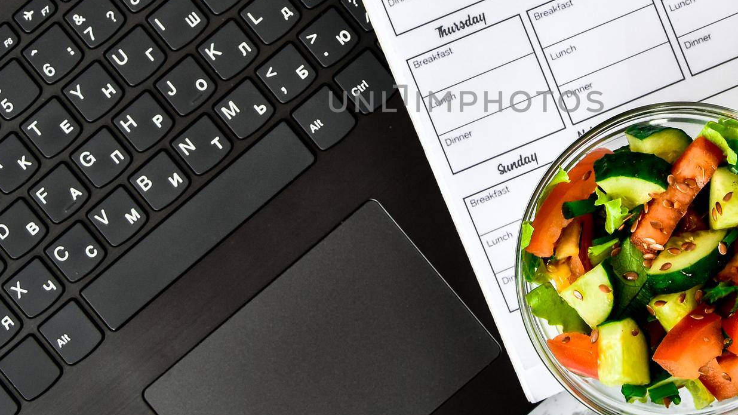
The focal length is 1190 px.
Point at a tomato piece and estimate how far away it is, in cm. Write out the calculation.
Position in the image: (676, 195)
Edges: (640, 249), (712, 143)
Span in pixels = √((712 - 640)² + (249 - 143)²) = 128 px
Real span ≈ 3.8 cm
Depth = focal length · real span / span in pixels = 1190 · 3.8 / 128 = 35.3 cm
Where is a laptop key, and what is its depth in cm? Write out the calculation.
Position in the image: (197, 226)
Edges: (96, 311), (301, 140)
Span in pixels = √((301 - 96)² + (311 - 140)²) = 267 px
Real span ≈ 9.3 cm
Depth = focal length · real span / span in pixels = 1190 · 9.3 / 267 = 41.4 cm
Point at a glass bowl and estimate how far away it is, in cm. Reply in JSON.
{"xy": [686, 409], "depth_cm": 39.4}
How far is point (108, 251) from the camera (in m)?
0.415
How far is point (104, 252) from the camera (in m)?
0.414
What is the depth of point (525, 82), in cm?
40.7
